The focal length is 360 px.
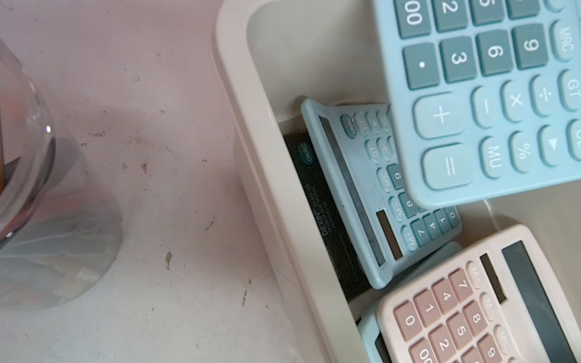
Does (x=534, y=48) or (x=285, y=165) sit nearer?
(x=285, y=165)

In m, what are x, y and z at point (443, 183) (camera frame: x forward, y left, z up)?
(0.157, -0.070, -0.001)

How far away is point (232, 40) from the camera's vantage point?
14.5 centimetres

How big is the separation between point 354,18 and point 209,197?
15.2cm

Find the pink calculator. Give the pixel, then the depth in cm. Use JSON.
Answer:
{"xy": [478, 345], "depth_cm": 21.1}

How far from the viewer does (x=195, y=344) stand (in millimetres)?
237

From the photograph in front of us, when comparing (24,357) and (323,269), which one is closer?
(323,269)

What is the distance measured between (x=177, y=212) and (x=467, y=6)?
209mm

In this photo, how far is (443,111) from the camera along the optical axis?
159 mm

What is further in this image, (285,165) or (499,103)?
(499,103)

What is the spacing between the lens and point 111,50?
0.28m

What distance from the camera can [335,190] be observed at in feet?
0.70

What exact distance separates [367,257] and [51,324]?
0.618ft

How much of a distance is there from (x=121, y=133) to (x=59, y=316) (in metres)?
0.12

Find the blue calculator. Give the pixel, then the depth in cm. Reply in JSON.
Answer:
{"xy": [506, 51], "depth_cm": 16.0}

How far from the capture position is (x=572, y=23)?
0.16 m

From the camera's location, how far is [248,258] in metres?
0.26

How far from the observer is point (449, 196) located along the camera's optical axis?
0.514 feet

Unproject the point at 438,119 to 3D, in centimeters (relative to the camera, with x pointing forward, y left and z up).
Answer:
(15.9, -6.8, 2.6)
